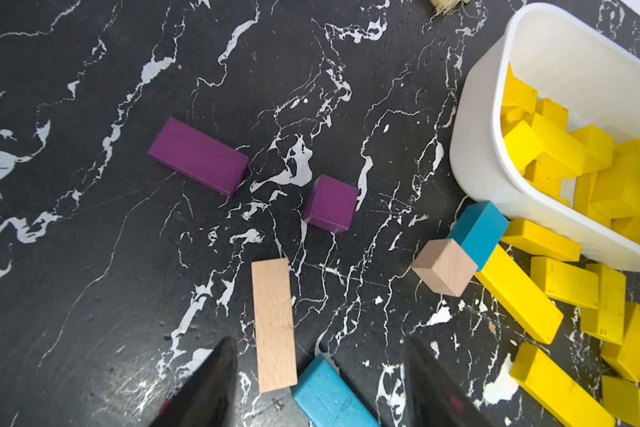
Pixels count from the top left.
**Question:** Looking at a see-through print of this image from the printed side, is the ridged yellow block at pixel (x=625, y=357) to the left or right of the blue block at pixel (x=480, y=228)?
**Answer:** right

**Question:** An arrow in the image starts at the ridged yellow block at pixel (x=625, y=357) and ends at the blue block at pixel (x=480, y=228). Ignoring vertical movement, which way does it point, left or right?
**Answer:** left

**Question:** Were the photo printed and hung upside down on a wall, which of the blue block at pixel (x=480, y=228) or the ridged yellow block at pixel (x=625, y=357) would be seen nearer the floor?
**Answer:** the blue block

